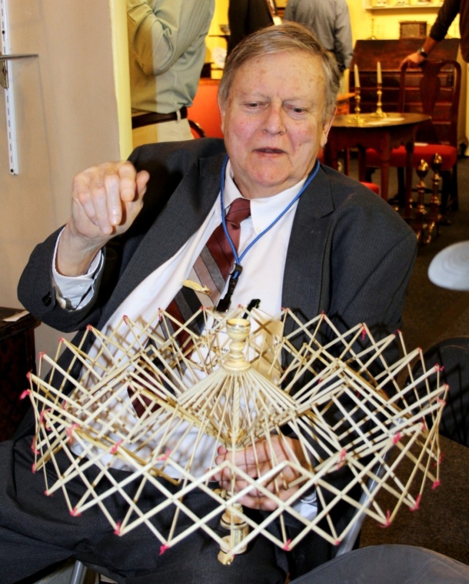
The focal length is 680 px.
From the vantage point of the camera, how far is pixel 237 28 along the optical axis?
390 cm

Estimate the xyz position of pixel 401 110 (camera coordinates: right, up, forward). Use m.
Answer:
(1.31, 1.43, 5.32)

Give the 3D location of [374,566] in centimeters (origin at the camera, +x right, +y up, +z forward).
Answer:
(15, -30, 73)

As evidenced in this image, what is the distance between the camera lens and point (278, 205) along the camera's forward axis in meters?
1.26

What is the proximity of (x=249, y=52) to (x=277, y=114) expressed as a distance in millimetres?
129

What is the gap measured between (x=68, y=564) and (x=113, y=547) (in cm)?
28

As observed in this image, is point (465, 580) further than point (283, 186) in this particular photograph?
No

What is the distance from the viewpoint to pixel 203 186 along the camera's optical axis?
135 centimetres

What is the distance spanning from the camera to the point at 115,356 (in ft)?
3.72

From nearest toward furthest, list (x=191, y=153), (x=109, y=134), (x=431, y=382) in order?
1. (x=431, y=382)
2. (x=191, y=153)
3. (x=109, y=134)

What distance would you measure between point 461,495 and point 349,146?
8.52 ft

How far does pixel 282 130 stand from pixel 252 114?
7 centimetres

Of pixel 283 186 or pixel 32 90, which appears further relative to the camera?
pixel 32 90

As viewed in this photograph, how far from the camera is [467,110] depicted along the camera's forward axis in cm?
761

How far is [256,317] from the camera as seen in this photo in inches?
43.7

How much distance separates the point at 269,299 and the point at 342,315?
0.13 m

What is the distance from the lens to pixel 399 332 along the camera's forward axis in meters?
0.95

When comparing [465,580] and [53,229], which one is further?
[53,229]

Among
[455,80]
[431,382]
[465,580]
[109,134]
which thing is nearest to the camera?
[465,580]

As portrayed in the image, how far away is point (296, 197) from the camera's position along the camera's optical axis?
126 centimetres

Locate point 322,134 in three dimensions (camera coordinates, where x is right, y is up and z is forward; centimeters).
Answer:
(17, 31, 133)

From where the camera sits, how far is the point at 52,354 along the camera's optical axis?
2043mm

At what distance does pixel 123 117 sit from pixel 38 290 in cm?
63
